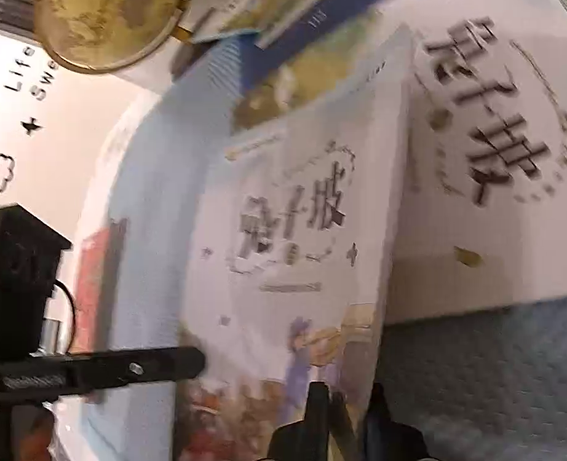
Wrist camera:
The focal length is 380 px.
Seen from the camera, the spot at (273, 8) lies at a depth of 29.3cm.
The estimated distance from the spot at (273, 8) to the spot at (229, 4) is 16.2cm.
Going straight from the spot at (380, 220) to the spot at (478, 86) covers 6.7cm.
